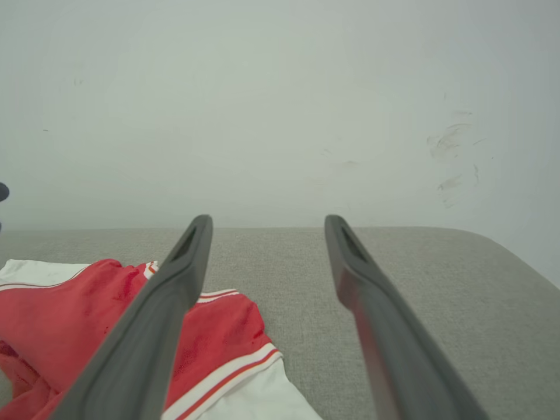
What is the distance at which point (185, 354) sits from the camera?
0.684 feet

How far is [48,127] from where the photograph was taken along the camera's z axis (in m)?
0.569

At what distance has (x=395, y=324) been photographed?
6.7cm

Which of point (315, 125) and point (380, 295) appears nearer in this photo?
point (380, 295)

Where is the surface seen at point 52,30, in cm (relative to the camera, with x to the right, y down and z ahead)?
(-43.3, -34.4, 49.9)

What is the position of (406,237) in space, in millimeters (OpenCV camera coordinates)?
(196, 42, 450)

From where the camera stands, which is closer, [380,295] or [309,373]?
[380,295]

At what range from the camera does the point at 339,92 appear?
54.4cm

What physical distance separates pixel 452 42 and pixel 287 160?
363mm

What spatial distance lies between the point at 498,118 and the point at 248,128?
490 mm

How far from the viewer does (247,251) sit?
39.9cm

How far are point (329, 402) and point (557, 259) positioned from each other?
30.86 inches

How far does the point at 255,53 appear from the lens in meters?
0.518

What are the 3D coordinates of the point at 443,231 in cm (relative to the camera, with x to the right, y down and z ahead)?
(26.8, 3.6, 47.9)

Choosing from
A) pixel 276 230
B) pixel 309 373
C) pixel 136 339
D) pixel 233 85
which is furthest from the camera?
pixel 233 85

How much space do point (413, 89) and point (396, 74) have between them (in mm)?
44

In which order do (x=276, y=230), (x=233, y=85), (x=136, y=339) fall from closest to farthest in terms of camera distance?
(x=136, y=339), (x=276, y=230), (x=233, y=85)

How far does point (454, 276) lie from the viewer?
13.91 inches

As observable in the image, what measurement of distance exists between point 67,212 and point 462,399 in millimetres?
804

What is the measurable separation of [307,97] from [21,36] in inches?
22.41

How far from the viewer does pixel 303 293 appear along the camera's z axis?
1.042ft

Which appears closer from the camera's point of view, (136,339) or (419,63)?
(136,339)

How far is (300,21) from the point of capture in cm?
49.9
